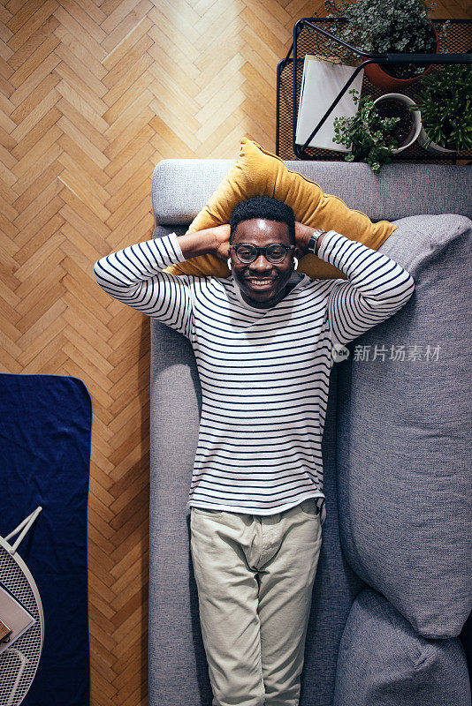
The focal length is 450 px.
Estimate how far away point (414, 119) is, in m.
1.574
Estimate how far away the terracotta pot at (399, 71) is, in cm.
157.8
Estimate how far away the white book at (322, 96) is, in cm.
160.0
